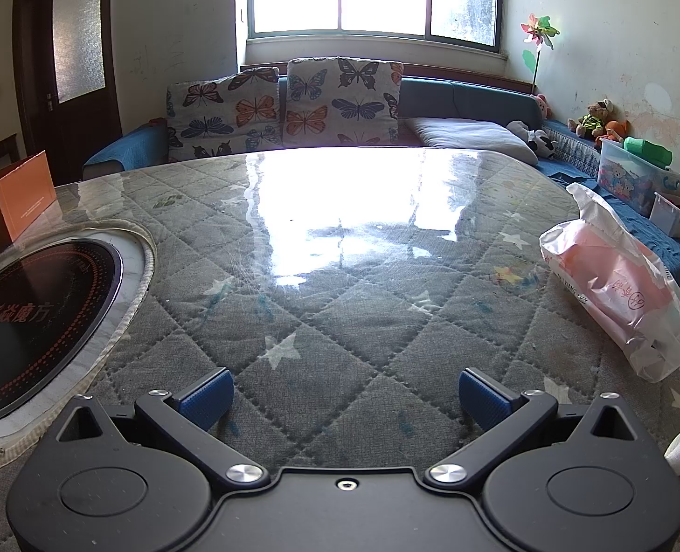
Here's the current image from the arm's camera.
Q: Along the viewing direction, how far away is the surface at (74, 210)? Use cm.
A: 36.2
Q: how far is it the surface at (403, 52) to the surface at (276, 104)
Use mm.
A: 1272
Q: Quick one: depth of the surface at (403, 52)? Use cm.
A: 221.6
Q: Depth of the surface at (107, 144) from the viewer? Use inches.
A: 74.1
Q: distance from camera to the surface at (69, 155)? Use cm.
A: 189.0
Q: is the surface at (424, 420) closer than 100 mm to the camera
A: Nope.
